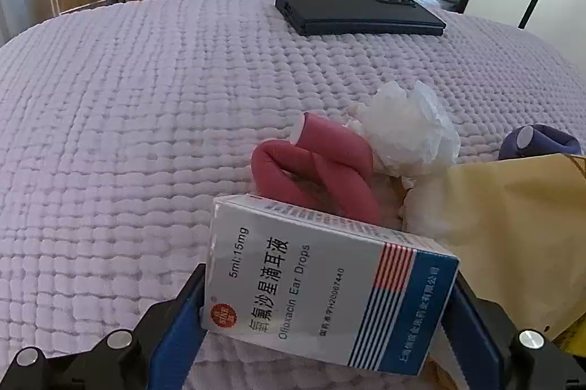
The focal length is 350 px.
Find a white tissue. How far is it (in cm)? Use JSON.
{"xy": [409, 131], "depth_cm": 14.1}
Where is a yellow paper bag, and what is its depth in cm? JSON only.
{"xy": [531, 227], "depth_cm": 11.2}
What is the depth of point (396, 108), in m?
0.14
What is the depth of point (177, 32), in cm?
23.3
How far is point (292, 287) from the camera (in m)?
0.09
